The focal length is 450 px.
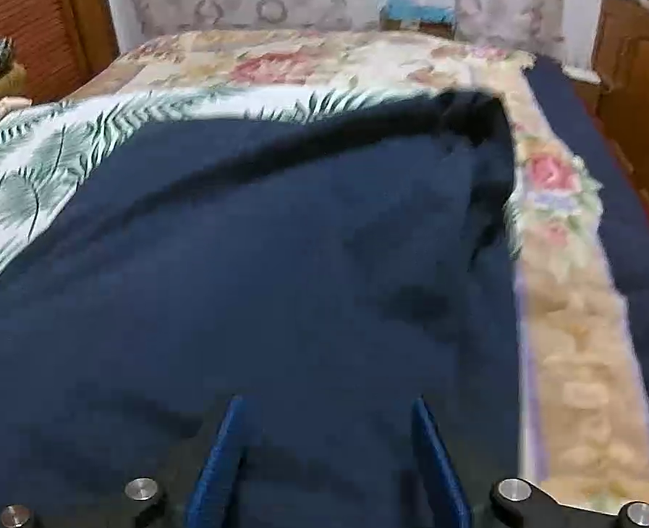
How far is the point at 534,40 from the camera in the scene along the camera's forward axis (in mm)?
1817

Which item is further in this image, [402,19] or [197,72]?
[402,19]

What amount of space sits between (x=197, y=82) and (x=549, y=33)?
1.68 meters

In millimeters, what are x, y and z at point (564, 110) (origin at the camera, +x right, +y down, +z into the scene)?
(635, -418, 1025)

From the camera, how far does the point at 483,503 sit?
72 millimetres

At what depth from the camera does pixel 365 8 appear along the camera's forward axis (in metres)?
1.92

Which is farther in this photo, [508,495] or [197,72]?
[197,72]

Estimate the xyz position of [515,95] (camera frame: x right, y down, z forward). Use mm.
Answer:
(514, -462, 1081)

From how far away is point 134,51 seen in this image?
4.615ft

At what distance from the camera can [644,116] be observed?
133.9 cm

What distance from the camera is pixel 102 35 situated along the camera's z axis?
5.135 ft

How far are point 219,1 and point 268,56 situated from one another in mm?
1032

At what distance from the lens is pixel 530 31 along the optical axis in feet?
5.88

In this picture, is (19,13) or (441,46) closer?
(19,13)

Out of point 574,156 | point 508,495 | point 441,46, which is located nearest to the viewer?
point 508,495

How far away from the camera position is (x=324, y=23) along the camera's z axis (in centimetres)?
200.2

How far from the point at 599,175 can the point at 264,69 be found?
0.94 meters

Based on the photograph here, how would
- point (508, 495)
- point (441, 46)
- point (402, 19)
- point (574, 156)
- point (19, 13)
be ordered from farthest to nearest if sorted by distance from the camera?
point (402, 19)
point (441, 46)
point (19, 13)
point (574, 156)
point (508, 495)

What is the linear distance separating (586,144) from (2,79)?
3.719ft

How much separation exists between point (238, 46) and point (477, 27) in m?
1.18

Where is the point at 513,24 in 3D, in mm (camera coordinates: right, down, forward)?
(895, -1160, 1794)

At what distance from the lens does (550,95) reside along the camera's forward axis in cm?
109.0

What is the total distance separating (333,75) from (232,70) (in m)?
0.32
